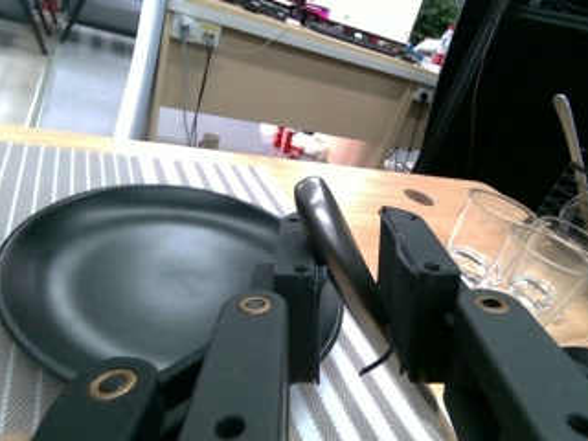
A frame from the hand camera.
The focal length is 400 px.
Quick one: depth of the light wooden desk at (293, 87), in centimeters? That's 172.0 centimeters.
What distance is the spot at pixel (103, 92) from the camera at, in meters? 2.433 meters.
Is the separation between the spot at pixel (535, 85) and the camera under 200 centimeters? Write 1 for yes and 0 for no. 1
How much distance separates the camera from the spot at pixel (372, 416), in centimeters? Roughly 23.9 centimeters.
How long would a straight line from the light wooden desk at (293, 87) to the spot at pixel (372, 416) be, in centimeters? Roughly 163.6 centimeters in a straight line.
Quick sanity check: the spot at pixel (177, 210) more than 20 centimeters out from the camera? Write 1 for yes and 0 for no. 1
